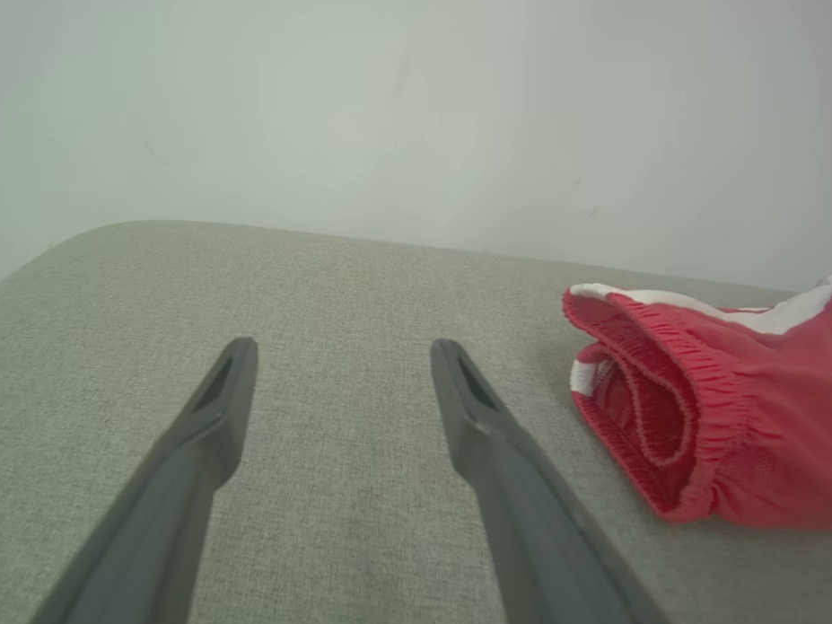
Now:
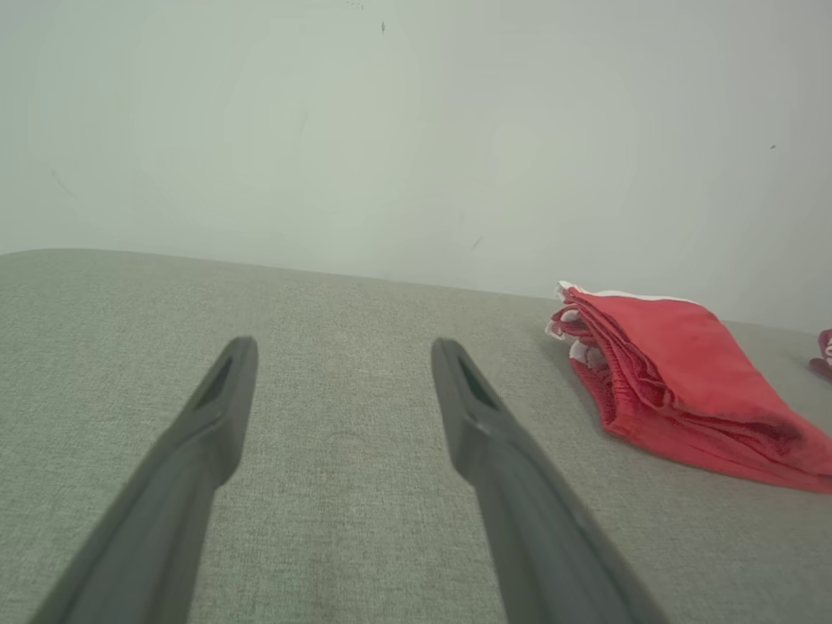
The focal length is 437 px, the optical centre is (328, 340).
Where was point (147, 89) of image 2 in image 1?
[241, 46]
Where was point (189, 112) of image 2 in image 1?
[284, 70]
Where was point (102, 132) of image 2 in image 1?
[194, 96]
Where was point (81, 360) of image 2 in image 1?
[184, 339]
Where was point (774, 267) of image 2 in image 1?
out of view
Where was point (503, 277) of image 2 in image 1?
[630, 251]
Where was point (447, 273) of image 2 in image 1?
[563, 245]
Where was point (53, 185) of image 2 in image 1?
[146, 154]
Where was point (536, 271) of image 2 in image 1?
[671, 244]
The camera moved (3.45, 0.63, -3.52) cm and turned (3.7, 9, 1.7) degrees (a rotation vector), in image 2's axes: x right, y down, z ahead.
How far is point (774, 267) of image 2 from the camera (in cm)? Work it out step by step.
In image 1: out of view, so can't triangulate
Depth ≈ 66.6 cm
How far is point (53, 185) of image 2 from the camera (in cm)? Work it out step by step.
In image 1: (146, 154)
Lens distortion: small
Corrected for the turn = (146, 154) rotated by (-3.7, -9, -1.7) degrees = (60, 179)
Shift in x = 60 - 53 = 7 px, too small to triangulate
Depth ≈ 58.5 cm
